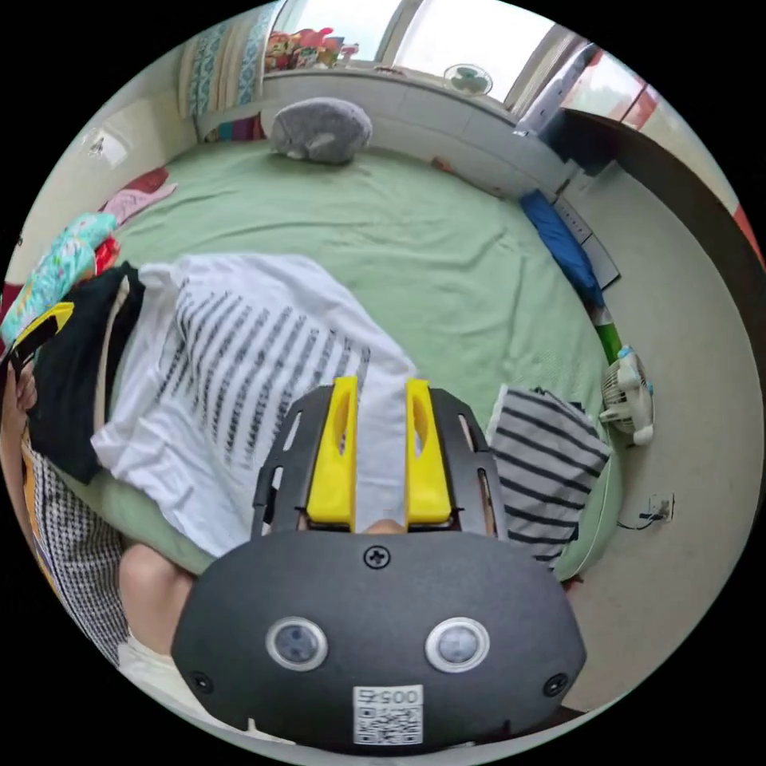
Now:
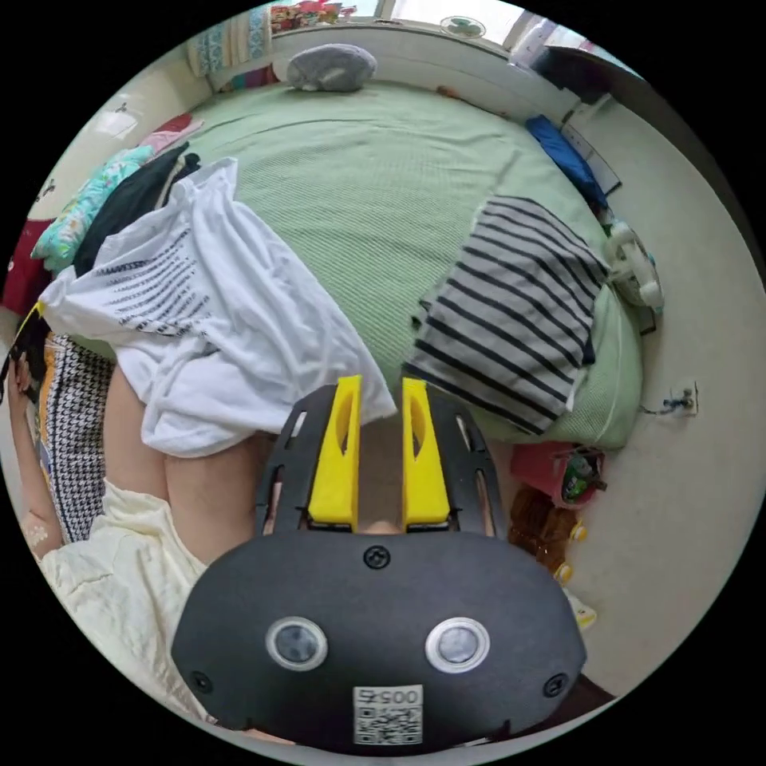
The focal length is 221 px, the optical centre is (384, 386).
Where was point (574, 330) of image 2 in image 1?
[562, 536]
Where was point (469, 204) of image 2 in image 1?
[479, 400]
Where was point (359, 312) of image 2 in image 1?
hidden
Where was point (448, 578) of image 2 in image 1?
on the gripper
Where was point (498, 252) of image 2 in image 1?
[506, 496]
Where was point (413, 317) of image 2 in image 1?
hidden
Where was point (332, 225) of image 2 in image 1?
hidden
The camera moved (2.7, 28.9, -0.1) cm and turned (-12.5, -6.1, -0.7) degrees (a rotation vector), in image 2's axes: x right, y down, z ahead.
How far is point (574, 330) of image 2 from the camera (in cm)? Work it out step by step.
Match in image 1: (562, 536)
Lens distortion: too large to triangulate
Depth by eye ~ 26.6 cm
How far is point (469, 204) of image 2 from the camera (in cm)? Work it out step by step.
Match in image 1: (479, 400)
Lens distortion: too large to triangulate
Depth by eye ~ 30.9 cm
